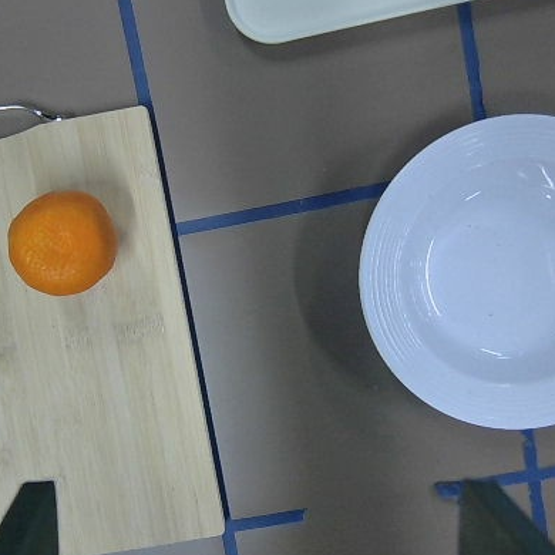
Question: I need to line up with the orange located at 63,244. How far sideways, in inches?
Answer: left by 4.1

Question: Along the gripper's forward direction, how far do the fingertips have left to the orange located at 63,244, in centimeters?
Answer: 26.7

